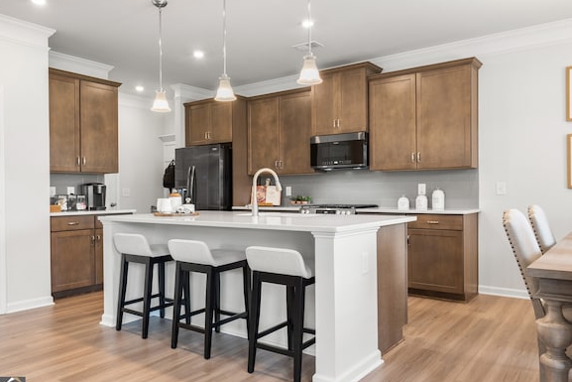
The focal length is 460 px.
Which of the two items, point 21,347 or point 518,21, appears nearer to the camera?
point 21,347

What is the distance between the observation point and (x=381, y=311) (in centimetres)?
286

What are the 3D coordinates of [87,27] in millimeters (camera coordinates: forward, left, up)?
(4177, 1837, 1515)

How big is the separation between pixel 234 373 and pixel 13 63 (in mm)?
3419

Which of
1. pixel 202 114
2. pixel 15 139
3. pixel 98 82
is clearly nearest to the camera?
pixel 15 139

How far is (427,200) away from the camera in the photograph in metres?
4.92

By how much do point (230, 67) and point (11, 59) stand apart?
2.39 meters

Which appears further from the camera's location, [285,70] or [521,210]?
[285,70]

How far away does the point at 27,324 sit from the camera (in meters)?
3.64

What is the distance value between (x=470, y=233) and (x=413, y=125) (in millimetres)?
1215

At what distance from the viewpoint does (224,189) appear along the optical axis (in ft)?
19.4

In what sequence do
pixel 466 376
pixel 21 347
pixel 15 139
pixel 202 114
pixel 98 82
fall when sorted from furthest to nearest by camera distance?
pixel 202 114 → pixel 98 82 → pixel 15 139 → pixel 21 347 → pixel 466 376

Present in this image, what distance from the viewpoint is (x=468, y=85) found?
4.42m

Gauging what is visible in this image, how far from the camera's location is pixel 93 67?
5347mm

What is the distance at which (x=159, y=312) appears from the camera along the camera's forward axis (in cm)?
381

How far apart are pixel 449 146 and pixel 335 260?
266 centimetres

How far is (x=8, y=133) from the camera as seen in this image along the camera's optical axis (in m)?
4.03

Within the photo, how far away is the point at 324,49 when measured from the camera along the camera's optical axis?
4.86 metres

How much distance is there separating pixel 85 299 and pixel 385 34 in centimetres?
395

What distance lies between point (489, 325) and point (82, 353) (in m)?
2.95

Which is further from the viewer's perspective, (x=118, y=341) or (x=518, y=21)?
(x=518, y=21)

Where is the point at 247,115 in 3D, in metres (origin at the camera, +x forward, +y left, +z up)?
(6.20, 0.53, 1.03)

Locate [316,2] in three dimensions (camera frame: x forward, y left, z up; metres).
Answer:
(3.69, -0.25, 1.53)
